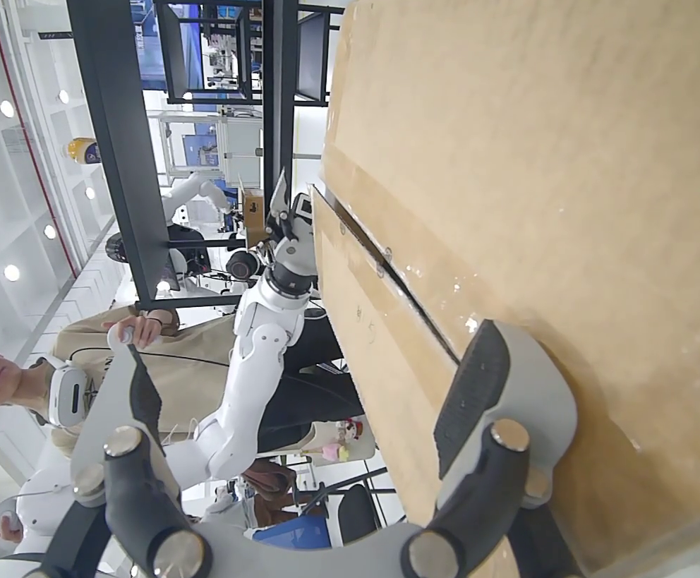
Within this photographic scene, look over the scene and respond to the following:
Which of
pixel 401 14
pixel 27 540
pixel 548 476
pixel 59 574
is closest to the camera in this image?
pixel 59 574

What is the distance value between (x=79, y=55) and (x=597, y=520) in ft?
2.512

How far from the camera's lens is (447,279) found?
0.446 ft

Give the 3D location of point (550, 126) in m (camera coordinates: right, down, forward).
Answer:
(0.051, -0.041, 0.090)

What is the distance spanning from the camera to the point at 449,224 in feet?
0.438

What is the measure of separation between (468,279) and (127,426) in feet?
0.368

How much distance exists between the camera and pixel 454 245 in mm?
131

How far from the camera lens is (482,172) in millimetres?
116

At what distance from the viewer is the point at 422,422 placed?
16.1 cm

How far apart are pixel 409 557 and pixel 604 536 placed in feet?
0.189

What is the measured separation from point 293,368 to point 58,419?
0.555 m

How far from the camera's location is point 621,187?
0.073 m

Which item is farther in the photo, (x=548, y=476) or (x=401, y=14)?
(x=401, y=14)

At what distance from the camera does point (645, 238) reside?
0.228ft

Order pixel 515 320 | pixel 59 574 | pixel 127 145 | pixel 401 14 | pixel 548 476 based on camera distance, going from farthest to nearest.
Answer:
pixel 127 145 > pixel 401 14 > pixel 515 320 > pixel 548 476 > pixel 59 574

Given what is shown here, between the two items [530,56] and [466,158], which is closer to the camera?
[530,56]

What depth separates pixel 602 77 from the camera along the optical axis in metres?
0.076

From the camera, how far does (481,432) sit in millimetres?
75

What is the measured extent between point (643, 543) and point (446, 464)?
4.4 centimetres

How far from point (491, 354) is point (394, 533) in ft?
0.160

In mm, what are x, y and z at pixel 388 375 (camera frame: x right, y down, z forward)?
(22, 50, 194)

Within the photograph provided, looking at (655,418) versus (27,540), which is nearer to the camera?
(655,418)

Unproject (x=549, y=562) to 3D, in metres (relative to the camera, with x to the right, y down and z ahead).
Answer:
(0.041, 0.056, 0.066)
